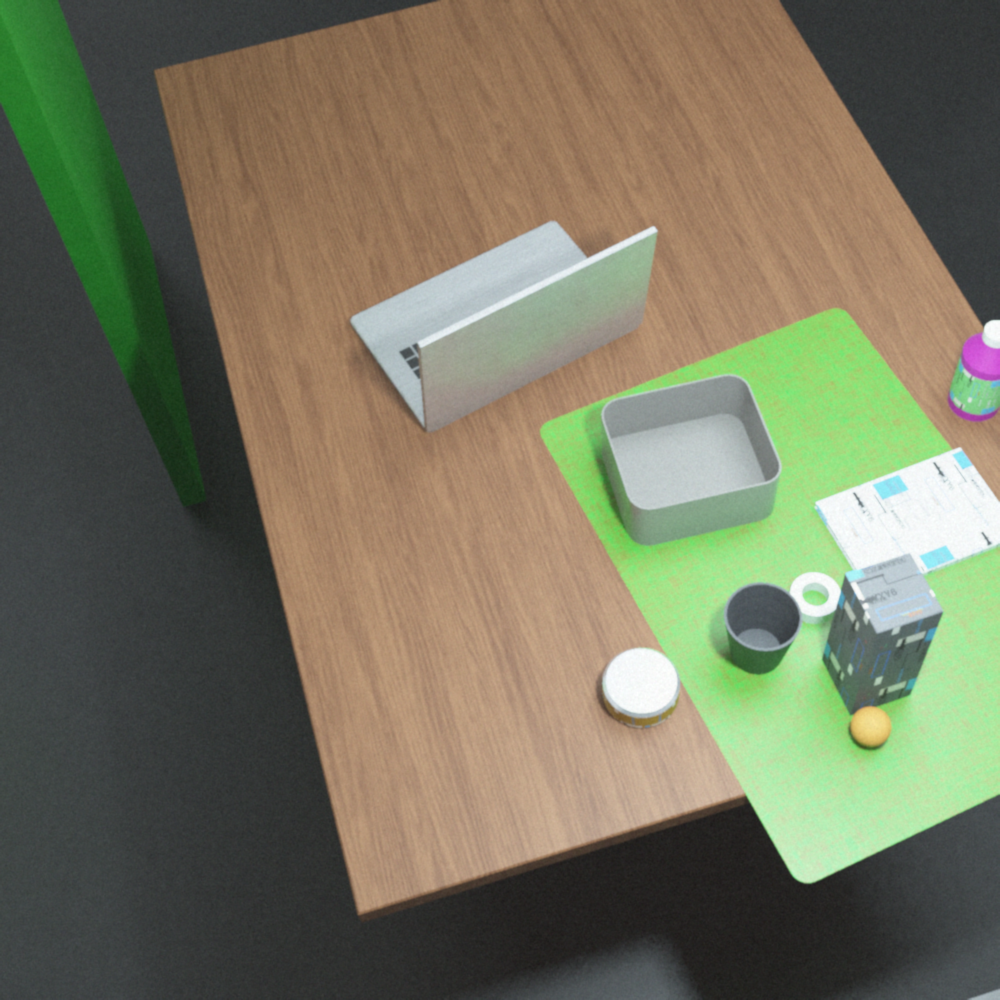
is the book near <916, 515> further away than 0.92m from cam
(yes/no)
yes

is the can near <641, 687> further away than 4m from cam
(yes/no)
no

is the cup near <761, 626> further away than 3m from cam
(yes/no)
no

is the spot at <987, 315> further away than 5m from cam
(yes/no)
no

